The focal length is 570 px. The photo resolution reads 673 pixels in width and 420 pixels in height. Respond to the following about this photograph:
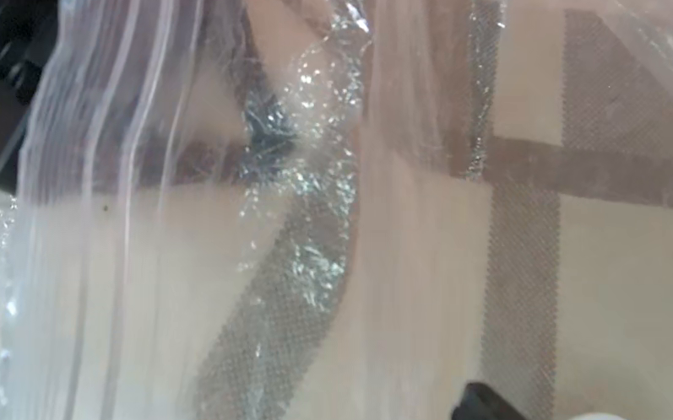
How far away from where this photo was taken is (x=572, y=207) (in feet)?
1.095

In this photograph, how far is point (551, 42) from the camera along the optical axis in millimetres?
350

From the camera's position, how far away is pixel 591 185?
0.336 meters

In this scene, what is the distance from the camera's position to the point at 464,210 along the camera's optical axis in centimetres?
32.9

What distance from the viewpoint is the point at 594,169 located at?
338 millimetres

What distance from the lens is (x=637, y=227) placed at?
1.095ft

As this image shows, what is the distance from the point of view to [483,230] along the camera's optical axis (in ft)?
1.079

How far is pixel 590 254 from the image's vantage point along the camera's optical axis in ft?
1.083

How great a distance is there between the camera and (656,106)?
0.346 m

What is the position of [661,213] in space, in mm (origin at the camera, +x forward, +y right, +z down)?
(336, 149, -3)
